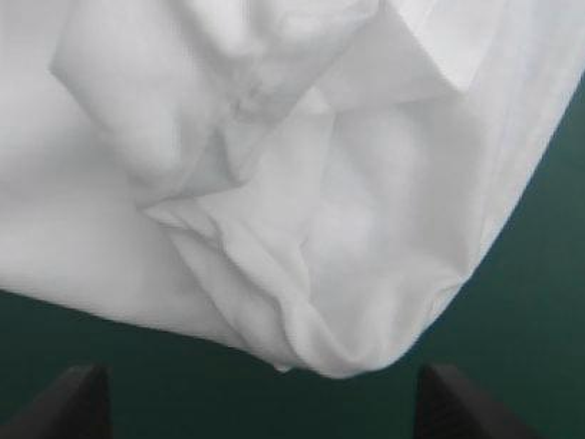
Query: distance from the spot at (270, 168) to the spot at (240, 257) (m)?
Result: Roughly 0.023 m.
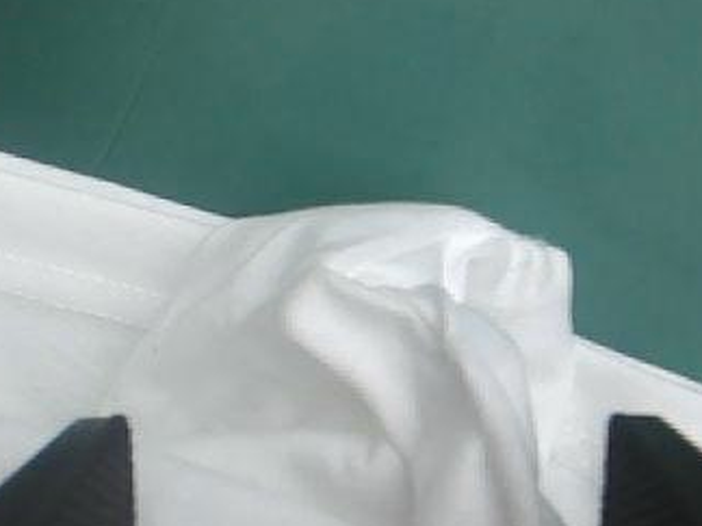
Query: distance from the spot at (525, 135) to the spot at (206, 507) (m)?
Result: Roughly 0.096 m.
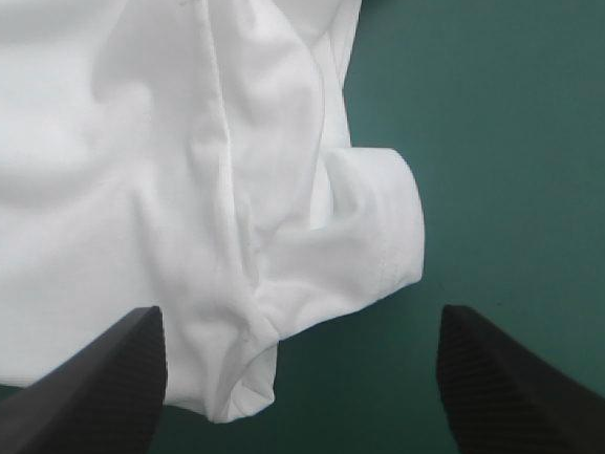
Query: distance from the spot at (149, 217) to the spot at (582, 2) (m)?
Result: Roughly 0.198 m.
